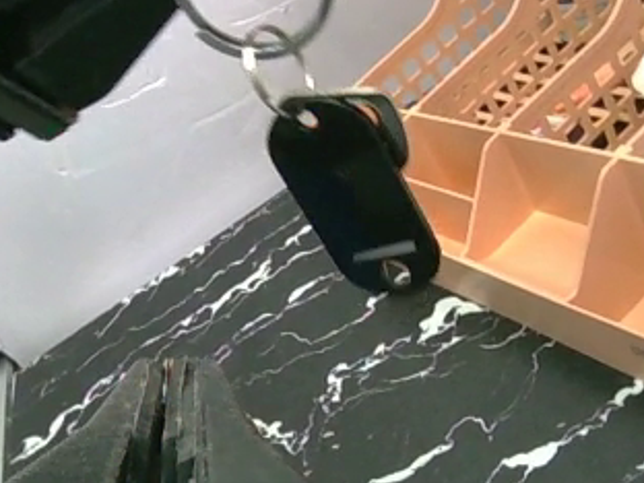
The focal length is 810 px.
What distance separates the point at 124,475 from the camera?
0.284 ft

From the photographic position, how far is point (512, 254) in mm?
499

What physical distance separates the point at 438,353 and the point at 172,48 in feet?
1.159

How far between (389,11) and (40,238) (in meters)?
0.373

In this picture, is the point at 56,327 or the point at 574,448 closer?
the point at 574,448

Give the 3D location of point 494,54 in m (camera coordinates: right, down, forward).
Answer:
(0.115, -0.127, 0.581)

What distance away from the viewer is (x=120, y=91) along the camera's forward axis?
0.687 metres

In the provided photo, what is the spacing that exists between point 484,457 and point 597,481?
2.33 inches

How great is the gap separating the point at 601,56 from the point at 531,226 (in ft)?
0.357

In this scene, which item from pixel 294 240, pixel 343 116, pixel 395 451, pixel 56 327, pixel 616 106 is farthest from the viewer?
pixel 56 327

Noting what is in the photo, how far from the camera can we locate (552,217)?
1.641 feet

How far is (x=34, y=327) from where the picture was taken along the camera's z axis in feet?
2.526

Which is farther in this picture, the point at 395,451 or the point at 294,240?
the point at 294,240

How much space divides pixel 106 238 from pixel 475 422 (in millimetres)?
423

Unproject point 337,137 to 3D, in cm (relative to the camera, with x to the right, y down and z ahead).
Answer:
(0.2, -1.9, 15.4)

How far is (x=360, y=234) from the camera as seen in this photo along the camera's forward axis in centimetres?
16.2

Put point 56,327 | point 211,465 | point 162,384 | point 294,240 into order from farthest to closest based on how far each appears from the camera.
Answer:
point 56,327 → point 294,240 → point 162,384 → point 211,465

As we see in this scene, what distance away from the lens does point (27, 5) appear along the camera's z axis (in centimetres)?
15.0

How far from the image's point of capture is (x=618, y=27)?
20.06 inches

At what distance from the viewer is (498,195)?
0.491 m

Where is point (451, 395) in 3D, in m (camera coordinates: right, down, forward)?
(0.073, 0.089, 0.475)

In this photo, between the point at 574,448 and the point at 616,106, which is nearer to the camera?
the point at 574,448

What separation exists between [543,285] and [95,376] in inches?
15.05
